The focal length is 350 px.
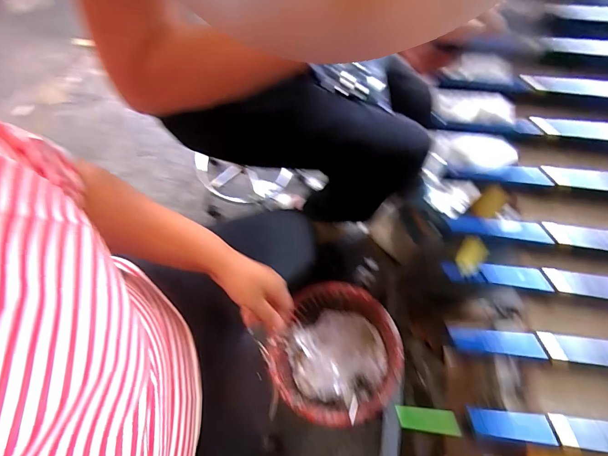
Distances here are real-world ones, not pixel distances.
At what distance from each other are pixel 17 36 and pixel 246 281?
67.92 inches

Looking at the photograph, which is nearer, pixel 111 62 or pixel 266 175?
pixel 111 62

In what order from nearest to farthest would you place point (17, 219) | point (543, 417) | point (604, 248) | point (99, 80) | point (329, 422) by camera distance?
point (17, 219), point (543, 417), point (604, 248), point (329, 422), point (99, 80)

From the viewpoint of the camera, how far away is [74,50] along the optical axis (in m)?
1.356

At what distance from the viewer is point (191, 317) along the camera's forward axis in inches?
19.52

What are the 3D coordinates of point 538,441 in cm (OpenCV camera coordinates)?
(15.0, 13.7, 22.8)

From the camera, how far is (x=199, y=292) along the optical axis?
0.493m

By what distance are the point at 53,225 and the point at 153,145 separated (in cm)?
110.9

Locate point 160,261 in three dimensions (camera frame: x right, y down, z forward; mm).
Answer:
(-172, 40, 414)

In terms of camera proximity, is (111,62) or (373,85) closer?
(111,62)

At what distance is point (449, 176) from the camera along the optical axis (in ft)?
0.999

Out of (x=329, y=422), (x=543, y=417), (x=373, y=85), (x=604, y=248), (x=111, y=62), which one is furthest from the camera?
(x=329, y=422)

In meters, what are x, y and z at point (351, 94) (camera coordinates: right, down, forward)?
(0.084, -0.237, 0.626)

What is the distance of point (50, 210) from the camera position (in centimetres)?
22.5

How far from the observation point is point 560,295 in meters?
0.261

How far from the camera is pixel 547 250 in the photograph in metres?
0.274

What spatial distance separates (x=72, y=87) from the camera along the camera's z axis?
4.347 ft

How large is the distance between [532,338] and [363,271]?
83.5 cm

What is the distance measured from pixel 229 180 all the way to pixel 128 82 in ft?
2.346

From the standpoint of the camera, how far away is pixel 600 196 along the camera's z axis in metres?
0.291

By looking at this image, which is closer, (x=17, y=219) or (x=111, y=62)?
(x=17, y=219)

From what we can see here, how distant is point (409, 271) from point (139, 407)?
68.2 cm

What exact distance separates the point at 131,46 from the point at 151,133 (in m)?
1.007
